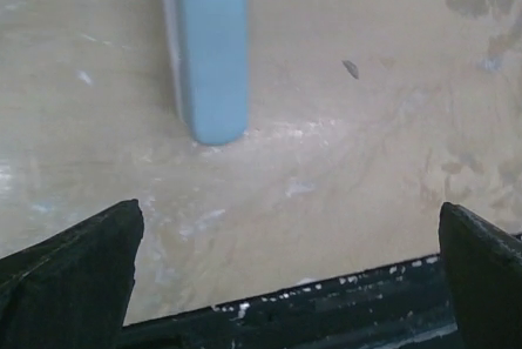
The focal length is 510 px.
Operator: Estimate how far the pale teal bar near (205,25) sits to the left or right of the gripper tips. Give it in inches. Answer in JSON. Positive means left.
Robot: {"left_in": 1.5}
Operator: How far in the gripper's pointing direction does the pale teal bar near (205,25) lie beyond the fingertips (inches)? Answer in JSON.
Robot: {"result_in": 3.7}
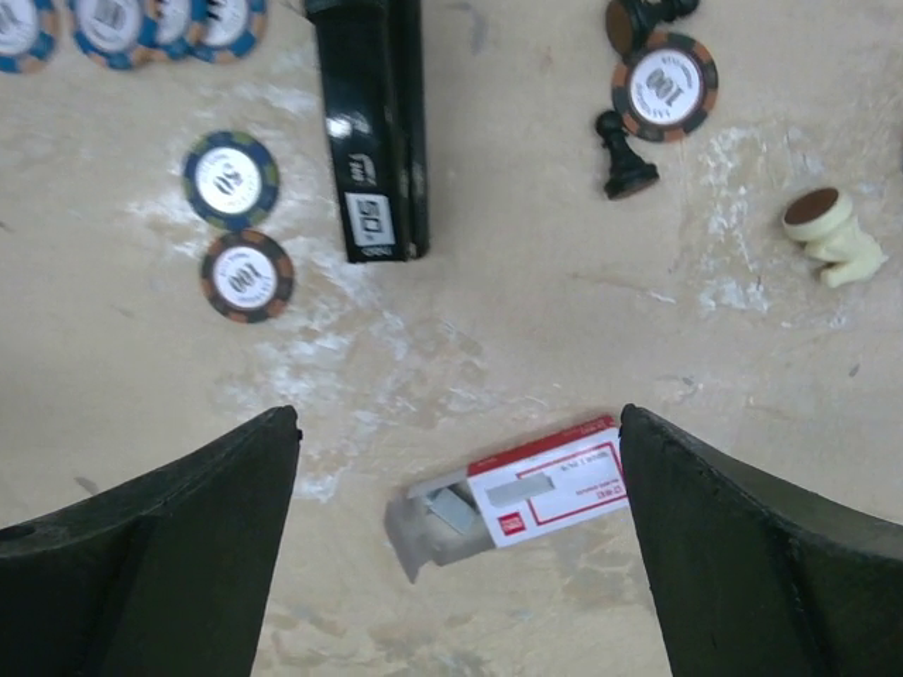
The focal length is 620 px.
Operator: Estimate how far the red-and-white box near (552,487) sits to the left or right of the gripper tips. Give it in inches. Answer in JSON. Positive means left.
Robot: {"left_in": -1.6}
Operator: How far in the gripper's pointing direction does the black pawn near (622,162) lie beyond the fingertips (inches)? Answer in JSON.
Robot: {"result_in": 5.0}
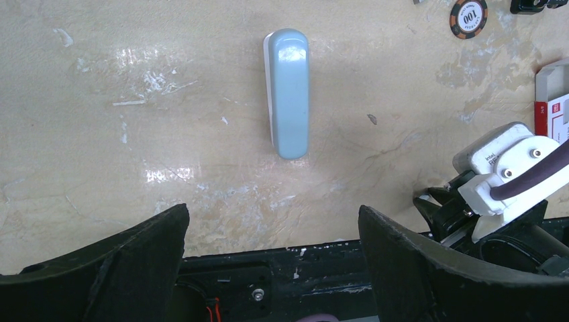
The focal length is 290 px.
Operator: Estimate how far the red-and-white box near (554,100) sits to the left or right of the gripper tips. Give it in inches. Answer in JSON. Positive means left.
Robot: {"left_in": -11.8}
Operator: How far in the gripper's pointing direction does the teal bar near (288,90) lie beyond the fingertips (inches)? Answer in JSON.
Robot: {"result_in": 4.3}
